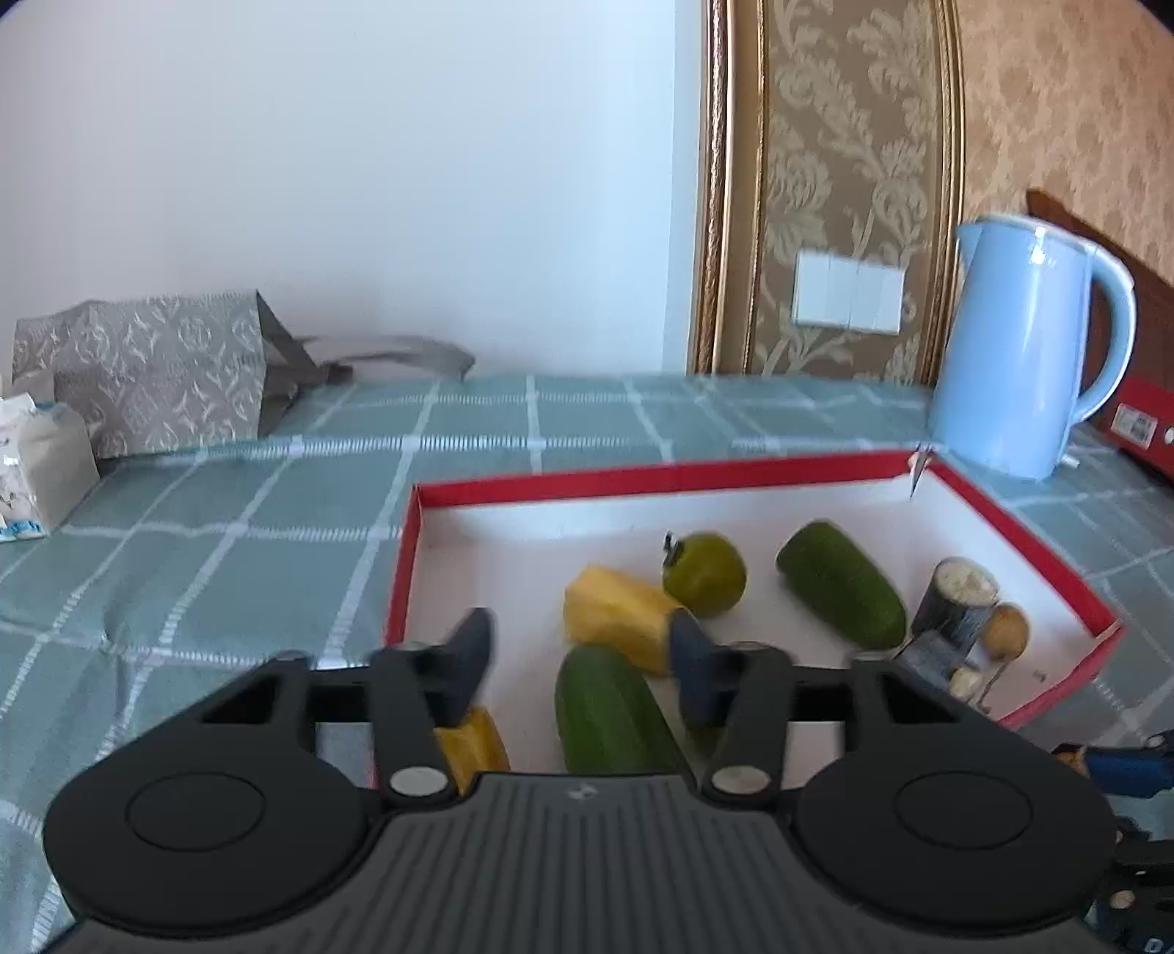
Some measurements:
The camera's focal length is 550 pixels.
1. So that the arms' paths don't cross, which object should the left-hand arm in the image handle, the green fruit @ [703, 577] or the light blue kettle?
the green fruit
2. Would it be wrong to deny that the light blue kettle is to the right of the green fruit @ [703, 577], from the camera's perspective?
yes
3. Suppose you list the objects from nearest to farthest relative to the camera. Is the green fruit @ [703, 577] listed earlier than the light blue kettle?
yes
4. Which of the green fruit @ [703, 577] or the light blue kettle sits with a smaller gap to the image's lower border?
the green fruit
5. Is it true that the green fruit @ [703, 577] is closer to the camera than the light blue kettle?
yes
